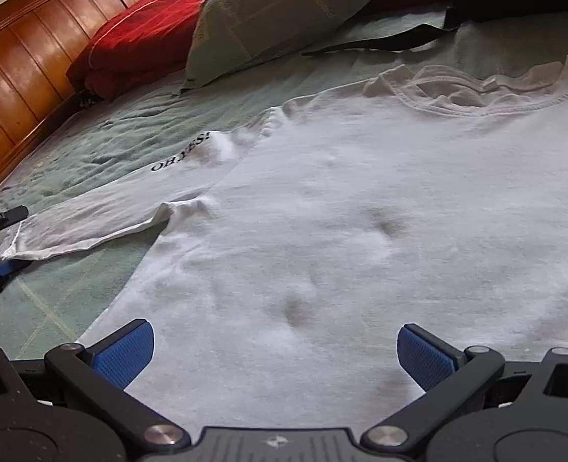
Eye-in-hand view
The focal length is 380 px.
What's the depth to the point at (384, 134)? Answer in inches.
11.0 inches.

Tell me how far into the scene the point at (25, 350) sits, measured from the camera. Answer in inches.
10.7 inches.

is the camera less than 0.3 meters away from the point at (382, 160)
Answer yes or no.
Yes.

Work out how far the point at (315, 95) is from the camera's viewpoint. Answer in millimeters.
380 millimeters.

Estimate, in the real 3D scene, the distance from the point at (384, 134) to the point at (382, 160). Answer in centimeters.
3.4 centimeters.

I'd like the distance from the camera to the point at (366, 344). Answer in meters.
0.165 meters.

